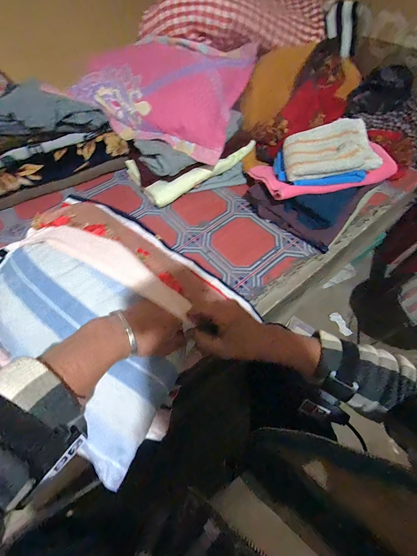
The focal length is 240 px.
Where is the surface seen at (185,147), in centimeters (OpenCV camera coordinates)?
(-5.9, -32.8, 60.8)

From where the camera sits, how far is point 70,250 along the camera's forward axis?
414 mm

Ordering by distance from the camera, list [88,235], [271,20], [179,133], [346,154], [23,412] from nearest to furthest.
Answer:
[23,412], [88,235], [346,154], [179,133], [271,20]

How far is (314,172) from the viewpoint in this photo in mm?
532

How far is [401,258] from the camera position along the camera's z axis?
1104 millimetres

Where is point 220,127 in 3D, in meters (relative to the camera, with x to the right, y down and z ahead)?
(0.029, -0.375, 0.600)

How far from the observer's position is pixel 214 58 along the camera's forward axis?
2.024ft

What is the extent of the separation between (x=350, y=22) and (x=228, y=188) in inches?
23.25

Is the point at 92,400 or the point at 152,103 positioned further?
the point at 152,103

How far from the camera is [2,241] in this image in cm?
61.6

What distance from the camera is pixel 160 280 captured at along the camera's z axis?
37.6cm

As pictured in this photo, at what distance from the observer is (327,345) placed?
1.052 feet

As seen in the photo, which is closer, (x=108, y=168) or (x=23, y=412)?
(x=23, y=412)

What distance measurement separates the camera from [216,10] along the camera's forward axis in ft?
2.046

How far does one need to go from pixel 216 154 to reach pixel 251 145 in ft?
0.456

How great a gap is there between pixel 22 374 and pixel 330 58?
1.001m

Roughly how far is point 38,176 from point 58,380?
641 mm

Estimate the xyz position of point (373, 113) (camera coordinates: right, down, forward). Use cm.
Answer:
(47.5, -47.5, 69.5)

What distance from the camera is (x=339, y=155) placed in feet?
1.738

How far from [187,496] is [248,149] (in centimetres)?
82.4

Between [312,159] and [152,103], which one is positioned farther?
[152,103]

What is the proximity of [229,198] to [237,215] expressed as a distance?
0.077 meters

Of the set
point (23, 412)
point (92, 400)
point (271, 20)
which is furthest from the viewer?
point (271, 20)
